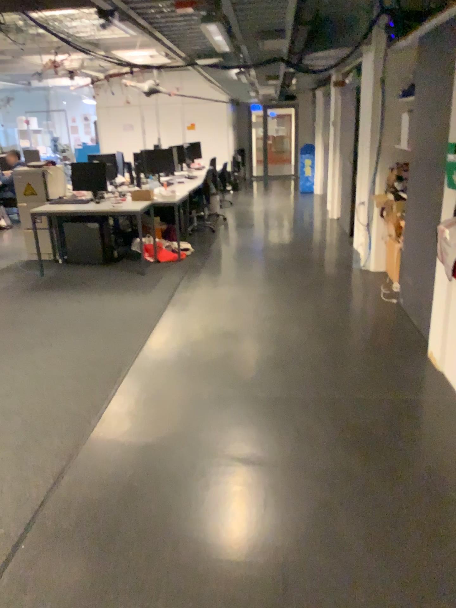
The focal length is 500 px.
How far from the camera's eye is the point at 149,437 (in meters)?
2.57

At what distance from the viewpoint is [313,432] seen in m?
2.55

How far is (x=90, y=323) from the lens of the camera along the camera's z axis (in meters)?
4.12

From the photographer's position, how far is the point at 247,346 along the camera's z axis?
11.7ft

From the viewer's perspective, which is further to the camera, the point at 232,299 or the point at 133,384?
the point at 232,299

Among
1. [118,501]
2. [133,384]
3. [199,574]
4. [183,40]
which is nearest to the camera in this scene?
[199,574]

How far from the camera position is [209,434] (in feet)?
8.45

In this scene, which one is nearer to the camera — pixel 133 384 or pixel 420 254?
pixel 133 384

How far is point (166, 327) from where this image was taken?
396 cm

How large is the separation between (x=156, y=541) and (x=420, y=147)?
2904mm

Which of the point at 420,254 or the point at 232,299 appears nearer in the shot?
the point at 420,254

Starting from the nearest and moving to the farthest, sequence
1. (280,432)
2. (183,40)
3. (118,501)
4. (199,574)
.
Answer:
(199,574) < (118,501) < (280,432) < (183,40)

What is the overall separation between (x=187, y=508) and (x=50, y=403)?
4.02ft

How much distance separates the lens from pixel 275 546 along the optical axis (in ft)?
6.08

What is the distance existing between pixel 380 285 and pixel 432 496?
297cm

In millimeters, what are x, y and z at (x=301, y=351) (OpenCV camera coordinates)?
(515, 374, 3465)

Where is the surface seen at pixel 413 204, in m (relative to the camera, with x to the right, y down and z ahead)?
(1.33, -0.66, 3.59)

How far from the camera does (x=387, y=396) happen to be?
284 centimetres

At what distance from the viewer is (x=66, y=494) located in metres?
2.17

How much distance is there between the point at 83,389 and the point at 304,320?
1799 mm

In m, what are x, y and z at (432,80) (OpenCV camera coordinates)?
(1.31, -1.39, 3.21)

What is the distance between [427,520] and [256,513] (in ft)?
2.18

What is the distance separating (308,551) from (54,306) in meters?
3.38
